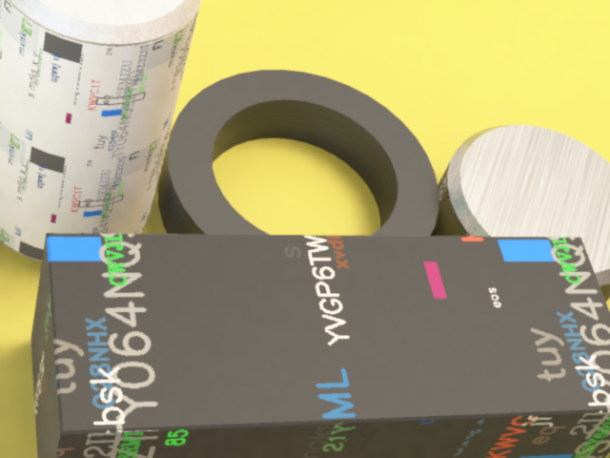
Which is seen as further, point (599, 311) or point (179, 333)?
point (599, 311)

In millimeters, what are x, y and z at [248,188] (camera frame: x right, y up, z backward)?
(-23, 17, -510)

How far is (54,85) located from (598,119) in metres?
0.298

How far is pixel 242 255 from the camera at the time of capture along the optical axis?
40.6 cm

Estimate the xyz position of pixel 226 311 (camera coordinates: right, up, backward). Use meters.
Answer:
(-0.025, -0.026, -0.391)

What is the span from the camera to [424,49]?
592 mm

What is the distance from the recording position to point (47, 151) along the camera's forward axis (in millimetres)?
411

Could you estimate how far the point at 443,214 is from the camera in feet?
1.630

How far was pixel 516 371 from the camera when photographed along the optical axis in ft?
1.329

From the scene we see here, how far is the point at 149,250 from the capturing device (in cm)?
39.8

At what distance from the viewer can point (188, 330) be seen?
1.257 feet

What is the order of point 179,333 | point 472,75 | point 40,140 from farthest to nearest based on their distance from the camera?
point 472,75
point 40,140
point 179,333

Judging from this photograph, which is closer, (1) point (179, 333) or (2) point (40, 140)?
(1) point (179, 333)

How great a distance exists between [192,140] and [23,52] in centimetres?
11.3

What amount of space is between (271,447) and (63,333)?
0.072m

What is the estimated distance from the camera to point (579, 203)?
0.502 metres

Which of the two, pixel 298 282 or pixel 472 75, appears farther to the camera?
pixel 472 75

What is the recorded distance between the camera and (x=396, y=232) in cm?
48.3

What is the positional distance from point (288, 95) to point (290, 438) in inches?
7.09

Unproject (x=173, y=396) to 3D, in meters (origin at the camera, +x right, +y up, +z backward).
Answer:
(-0.039, -0.050, -0.367)

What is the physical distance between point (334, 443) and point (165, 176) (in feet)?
0.465

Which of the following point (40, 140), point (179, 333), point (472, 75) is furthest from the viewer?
point (472, 75)

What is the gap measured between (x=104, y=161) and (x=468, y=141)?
165mm
